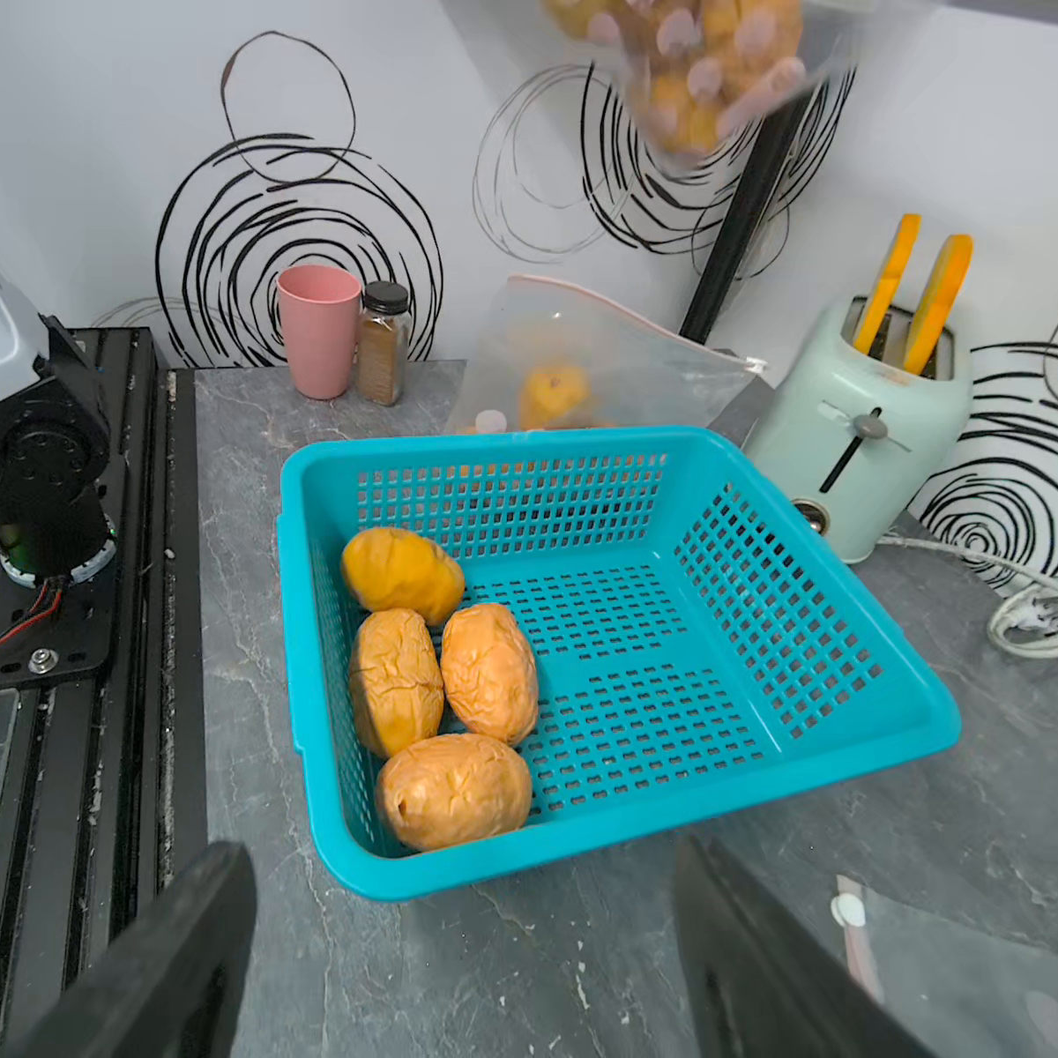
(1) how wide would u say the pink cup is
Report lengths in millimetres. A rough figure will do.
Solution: 71
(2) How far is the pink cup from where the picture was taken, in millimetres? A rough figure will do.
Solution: 583
